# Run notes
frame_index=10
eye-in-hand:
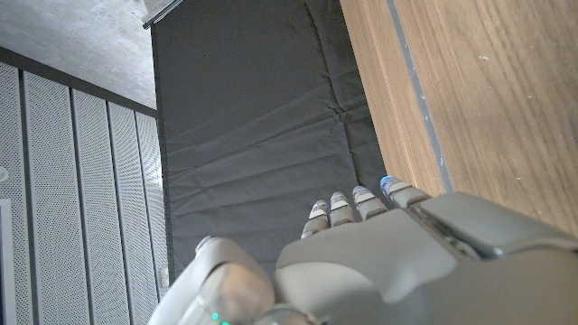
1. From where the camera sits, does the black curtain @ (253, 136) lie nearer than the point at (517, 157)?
no
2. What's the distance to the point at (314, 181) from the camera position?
Roughly 0.645 m from the viewpoint.
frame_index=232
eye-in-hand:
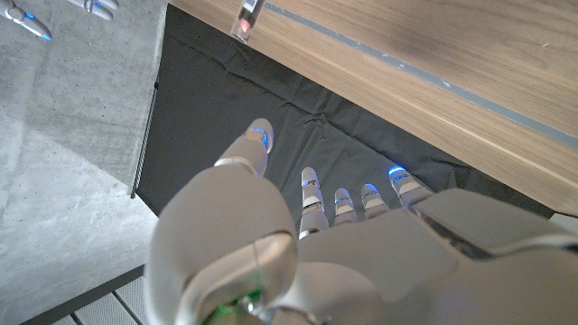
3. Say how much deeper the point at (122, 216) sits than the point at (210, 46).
Something like 0.412 m.
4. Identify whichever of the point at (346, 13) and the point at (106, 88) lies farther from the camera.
The point at (106, 88).
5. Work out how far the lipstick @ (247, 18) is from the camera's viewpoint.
0.197 m from the camera.
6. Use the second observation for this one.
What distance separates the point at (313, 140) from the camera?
Close to 0.637 m.
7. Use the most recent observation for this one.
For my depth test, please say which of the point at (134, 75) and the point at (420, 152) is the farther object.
The more distant is the point at (134, 75).
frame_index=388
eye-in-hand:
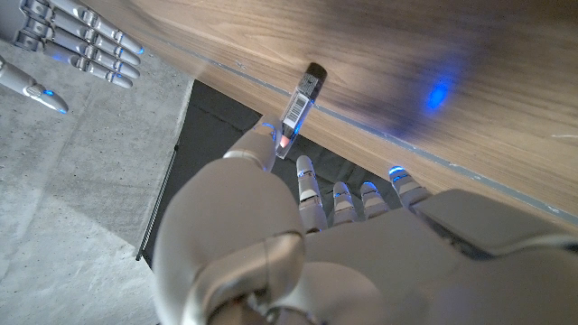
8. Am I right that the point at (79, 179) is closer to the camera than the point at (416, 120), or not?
no
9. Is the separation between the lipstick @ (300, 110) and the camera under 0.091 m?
no
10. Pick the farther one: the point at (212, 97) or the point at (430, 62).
The more distant is the point at (212, 97).
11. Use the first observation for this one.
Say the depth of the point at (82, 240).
Looks like 1.084 m.
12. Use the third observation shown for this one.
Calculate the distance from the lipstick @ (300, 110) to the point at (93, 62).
It comes to 0.345 m.
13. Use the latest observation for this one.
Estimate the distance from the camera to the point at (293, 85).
Roughly 0.231 m.
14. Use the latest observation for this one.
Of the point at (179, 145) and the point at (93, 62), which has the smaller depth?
the point at (93, 62)
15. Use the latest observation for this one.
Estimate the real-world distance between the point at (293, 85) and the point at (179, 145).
Around 0.860 m, point to point.
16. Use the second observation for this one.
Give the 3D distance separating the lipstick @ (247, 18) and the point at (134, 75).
Around 0.920 m, point to point.
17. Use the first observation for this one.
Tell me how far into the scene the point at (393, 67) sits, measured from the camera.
Roughly 0.298 m.
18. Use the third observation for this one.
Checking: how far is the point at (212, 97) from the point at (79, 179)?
approx 0.536 m
